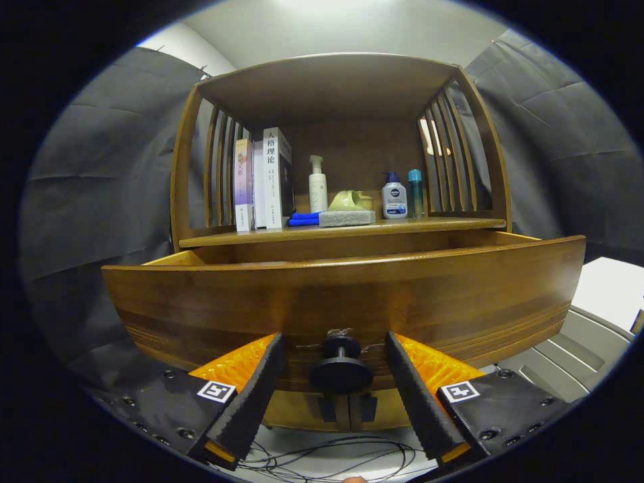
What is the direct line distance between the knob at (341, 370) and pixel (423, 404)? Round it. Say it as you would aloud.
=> Two inches.
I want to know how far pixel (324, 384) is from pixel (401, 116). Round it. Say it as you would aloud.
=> Twenty-nine inches.
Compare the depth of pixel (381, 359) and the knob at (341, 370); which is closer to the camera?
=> The knob at (341, 370).
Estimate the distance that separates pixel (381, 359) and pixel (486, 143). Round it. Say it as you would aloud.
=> Sixteen inches.
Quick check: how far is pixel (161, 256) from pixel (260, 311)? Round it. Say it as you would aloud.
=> Thirty-five inches.
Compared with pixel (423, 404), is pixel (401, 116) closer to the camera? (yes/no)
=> No.
